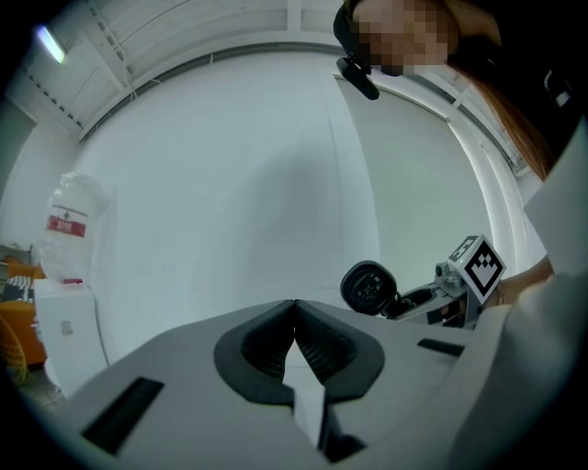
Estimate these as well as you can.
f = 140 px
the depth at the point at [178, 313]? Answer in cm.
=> It's 25.7cm away.
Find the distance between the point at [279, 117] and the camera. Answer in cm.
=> Roughly 42.1cm.
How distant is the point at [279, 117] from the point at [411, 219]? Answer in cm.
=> They're about 68.1cm apart.
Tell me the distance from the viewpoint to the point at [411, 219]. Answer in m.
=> About 0.505m.
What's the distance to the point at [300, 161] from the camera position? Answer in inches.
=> Estimated at 14.8in.
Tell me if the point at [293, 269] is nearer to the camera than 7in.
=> no
